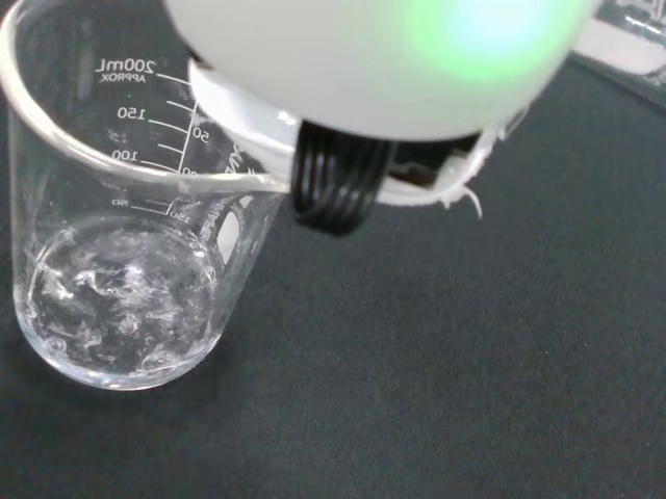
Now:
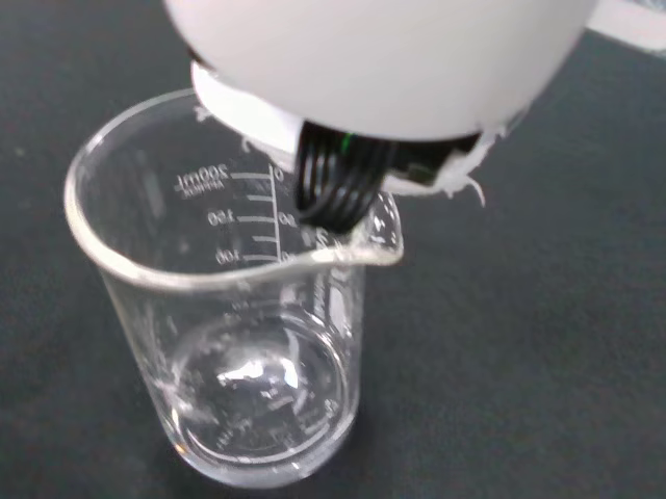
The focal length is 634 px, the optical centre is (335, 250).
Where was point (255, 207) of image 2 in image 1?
[171, 114]
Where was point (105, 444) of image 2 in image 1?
out of view
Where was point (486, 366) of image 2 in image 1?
[345, 318]
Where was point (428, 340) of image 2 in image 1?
[298, 284]
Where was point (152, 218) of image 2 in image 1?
[65, 94]
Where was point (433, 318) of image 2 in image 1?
[306, 265]
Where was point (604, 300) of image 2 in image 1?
[452, 283]
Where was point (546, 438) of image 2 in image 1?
[383, 388]
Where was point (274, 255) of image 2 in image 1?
[173, 167]
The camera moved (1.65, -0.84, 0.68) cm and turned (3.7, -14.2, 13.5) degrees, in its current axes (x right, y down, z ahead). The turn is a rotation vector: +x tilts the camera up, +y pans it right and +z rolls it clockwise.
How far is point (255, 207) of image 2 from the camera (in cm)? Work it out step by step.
Same point in image 1: (171, 114)
Lens distortion: small
With the camera's turn undone = (171, 114) rotated by (-3.7, 14.2, -13.5) degrees = (310, 182)
Parallax in x = 310 - 255 = 55 px
Pixels from centre = 310 - 335 = -25 px
Depth = (focal length · move right - pixels from centre · move ahead) / parallax = (634 · 1.65 - (-25) · 0.68) / 55 = (1046.1 - (-17)) / 55 = 1063.1 / 55 = 19.3 cm
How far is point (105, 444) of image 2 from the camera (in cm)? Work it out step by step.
Same point in image 1: out of view, so can't triangulate
Depth ≈ 19.9 cm
